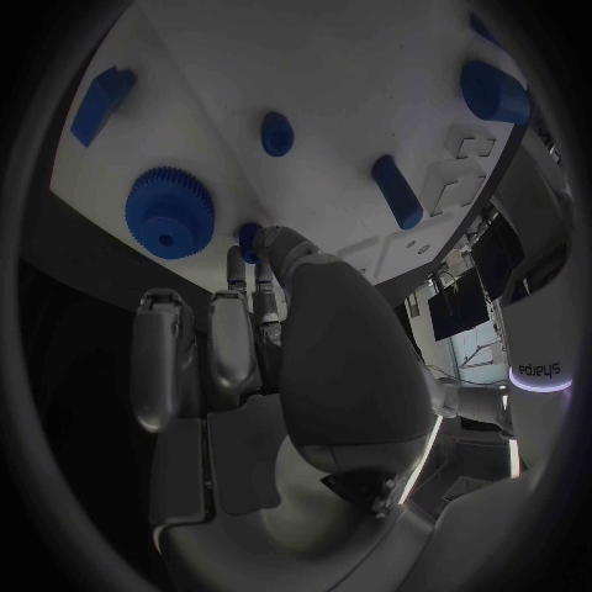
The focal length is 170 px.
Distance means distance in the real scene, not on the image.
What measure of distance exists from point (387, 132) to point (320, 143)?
0.135ft

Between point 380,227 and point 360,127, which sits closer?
point 360,127

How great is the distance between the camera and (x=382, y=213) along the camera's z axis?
0.146m

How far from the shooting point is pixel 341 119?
0.061m

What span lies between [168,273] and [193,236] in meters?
0.083

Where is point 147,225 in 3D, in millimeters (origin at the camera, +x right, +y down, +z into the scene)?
(-83, -33, 70)

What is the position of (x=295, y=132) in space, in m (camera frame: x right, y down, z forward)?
(0.001, -0.063, 0.065)

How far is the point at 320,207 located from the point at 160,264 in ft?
0.490

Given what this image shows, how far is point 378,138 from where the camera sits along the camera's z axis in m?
0.070

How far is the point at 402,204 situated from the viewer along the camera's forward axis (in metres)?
0.075

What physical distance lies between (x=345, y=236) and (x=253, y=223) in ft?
0.319

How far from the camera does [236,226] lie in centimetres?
12.3

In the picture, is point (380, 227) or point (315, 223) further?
point (380, 227)

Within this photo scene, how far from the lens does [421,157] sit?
0.295 feet

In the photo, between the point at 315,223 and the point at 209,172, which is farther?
the point at 315,223

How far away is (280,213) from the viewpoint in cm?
10.7

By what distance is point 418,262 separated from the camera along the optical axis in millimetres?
269

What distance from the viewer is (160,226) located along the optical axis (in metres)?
0.075

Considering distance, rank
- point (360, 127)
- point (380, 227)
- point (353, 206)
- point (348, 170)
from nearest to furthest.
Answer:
point (360, 127) < point (348, 170) < point (353, 206) < point (380, 227)

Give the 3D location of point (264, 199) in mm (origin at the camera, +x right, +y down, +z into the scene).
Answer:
(-17, -47, 94)

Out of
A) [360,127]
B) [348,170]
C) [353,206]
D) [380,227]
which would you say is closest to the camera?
[360,127]

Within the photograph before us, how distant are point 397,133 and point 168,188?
0.434ft

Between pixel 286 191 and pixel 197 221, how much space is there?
5.9 cm
